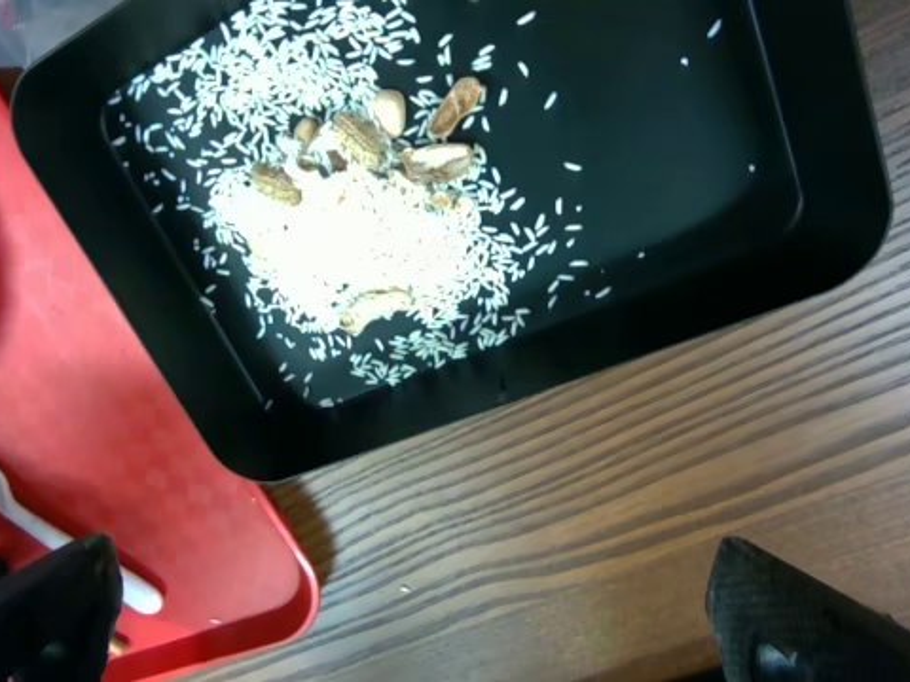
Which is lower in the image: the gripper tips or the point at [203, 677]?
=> the point at [203, 677]
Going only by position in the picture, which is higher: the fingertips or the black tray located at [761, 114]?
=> the black tray located at [761, 114]
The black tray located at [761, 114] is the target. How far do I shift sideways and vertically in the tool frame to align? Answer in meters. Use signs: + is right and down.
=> (+0.127, -0.053)
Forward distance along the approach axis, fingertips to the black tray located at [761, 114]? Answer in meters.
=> 0.167
